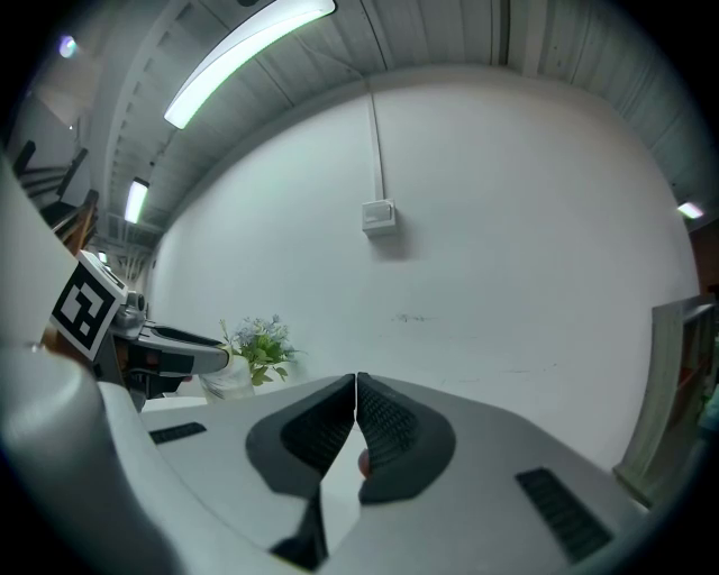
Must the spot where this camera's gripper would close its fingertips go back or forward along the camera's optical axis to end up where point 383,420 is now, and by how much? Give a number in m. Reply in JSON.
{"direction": "back", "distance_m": 0.029}

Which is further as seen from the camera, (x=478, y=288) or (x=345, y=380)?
(x=478, y=288)

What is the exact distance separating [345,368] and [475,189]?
585mm

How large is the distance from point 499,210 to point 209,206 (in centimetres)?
165.1

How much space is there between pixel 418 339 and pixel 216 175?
192.9cm

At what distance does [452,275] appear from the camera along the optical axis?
1.172ft

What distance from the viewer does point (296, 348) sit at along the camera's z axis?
476 millimetres

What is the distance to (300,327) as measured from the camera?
479mm

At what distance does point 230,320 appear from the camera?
0.616 metres

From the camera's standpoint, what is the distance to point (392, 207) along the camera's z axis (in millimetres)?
387

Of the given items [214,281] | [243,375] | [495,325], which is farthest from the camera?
[214,281]

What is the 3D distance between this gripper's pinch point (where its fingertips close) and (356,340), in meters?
0.317

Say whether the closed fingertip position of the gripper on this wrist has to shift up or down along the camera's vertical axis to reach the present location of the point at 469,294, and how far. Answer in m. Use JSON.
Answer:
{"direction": "up", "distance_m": 0.043}

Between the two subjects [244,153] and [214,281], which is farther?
[244,153]

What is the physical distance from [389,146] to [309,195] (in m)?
0.325

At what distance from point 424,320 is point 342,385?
0.314 metres

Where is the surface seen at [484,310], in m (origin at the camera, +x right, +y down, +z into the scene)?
(0.279, 0.045, 0.321)

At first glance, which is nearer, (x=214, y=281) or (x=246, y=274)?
(x=246, y=274)

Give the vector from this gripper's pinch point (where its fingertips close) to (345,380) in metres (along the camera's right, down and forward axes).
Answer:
(-0.001, 0.004, -0.006)

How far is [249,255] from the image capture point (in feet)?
2.039

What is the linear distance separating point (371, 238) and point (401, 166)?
25.5cm

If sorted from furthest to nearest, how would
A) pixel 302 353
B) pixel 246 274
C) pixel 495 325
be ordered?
pixel 246 274
pixel 302 353
pixel 495 325

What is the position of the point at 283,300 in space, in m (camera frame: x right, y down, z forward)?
(-0.238, 0.033, 0.518)

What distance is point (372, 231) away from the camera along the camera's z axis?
419mm

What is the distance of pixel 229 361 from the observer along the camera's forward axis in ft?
0.536

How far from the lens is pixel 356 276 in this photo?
1.442 feet

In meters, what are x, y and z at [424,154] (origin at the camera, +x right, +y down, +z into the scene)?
(0.202, -0.416, 0.418)
